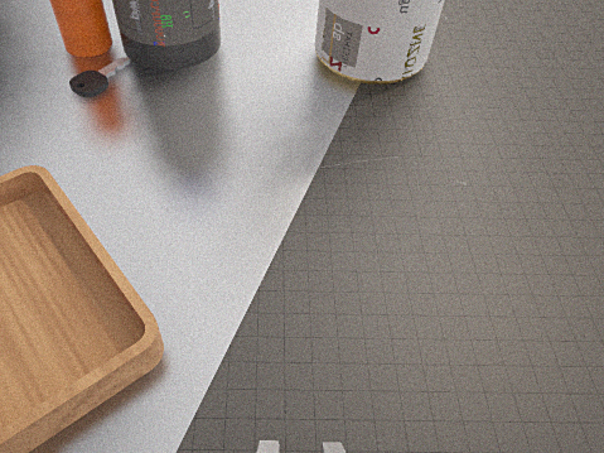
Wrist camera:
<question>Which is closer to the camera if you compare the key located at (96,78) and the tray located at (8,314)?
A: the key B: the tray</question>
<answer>B</answer>
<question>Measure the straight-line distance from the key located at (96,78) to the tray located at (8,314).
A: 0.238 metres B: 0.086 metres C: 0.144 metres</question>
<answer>C</answer>
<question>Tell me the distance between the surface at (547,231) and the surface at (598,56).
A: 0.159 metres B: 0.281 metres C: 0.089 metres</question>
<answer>A</answer>
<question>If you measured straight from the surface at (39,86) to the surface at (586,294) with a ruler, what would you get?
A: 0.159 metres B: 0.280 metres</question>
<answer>B</answer>
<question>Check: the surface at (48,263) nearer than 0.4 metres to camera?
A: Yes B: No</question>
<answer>A</answer>
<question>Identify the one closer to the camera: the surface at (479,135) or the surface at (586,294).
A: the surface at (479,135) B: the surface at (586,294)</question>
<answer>B</answer>
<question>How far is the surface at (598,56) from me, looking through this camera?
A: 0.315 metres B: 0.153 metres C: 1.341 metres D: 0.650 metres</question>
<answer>A</answer>
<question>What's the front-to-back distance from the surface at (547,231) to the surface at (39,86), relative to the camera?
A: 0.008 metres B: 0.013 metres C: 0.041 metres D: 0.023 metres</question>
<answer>C</answer>
